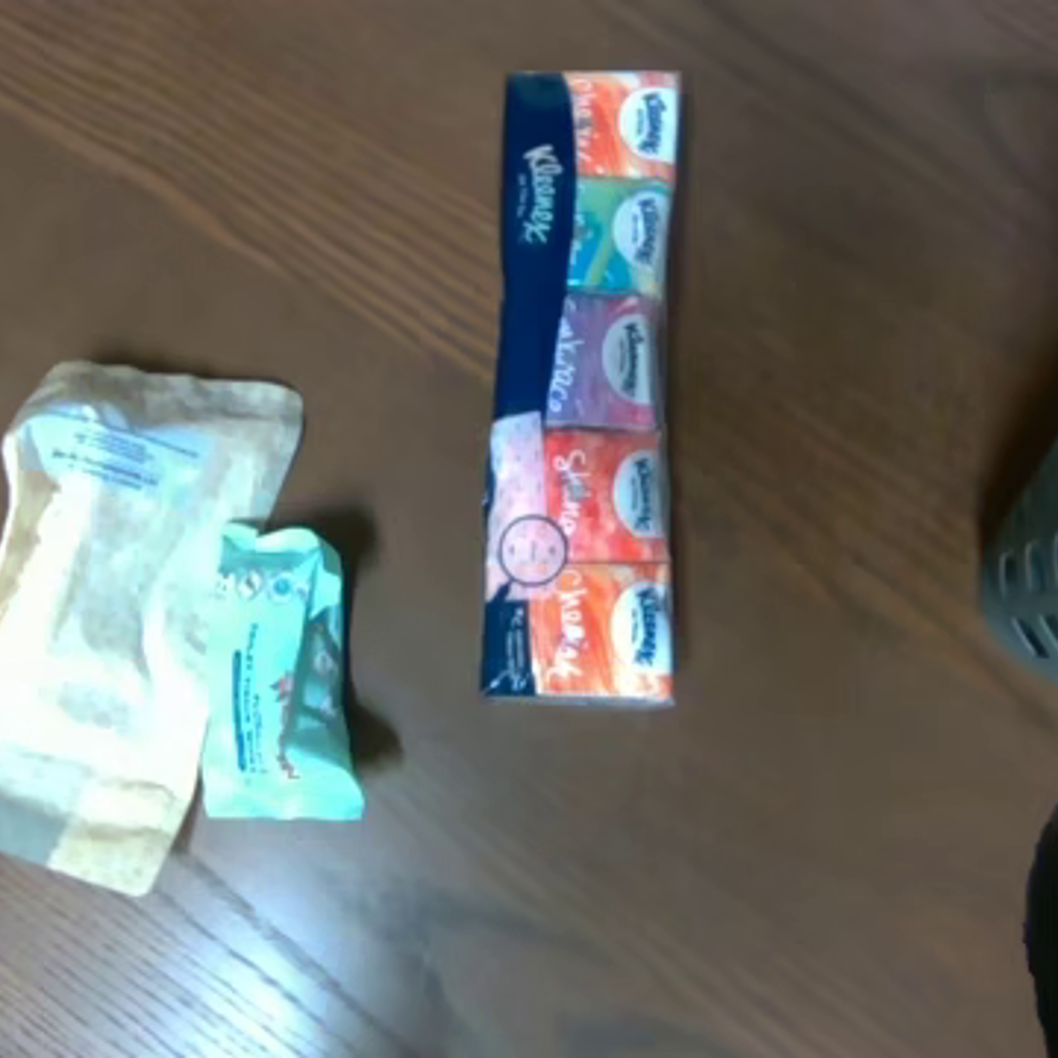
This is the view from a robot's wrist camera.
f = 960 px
Which image direction, left or right, takes a centred tool toward the green pouch at (280, 768)?
=> left
If the orange packet at (601, 618) drifted to the left in the image, would it gain clearance from the beige pouch at (13, 715)?
=> no
If you kept only the pixel columns with index above width / 2, would the green pouch at (280, 768) still be visible?
=> no
If you rotated the image a half turn, which side of the beige pouch at (13, 715) would the orange packet at (601, 618) be on, left or right?
=> left
